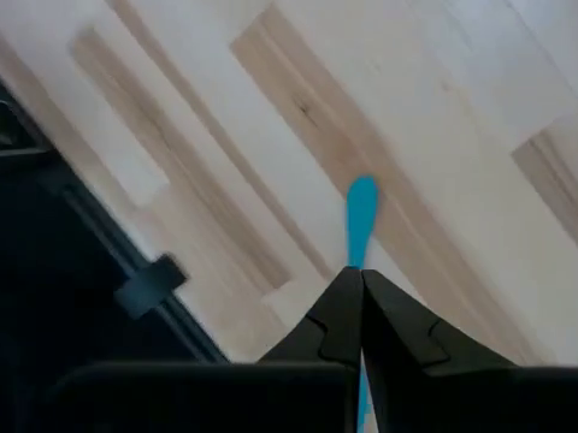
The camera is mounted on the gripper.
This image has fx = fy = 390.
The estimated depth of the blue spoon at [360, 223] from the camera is 23.9 cm.
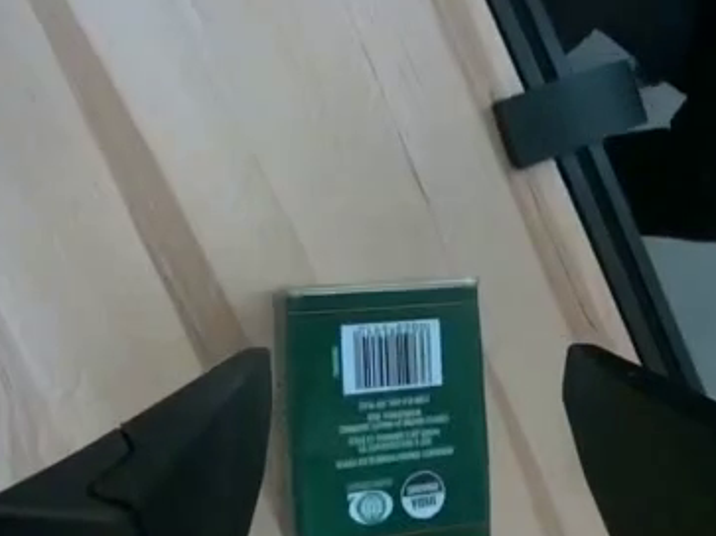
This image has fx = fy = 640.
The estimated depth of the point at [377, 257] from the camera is 21.0 cm.
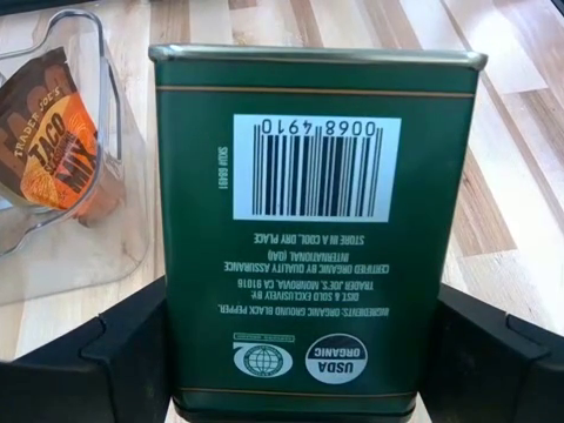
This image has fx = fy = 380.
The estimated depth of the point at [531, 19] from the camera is 38.2 cm.
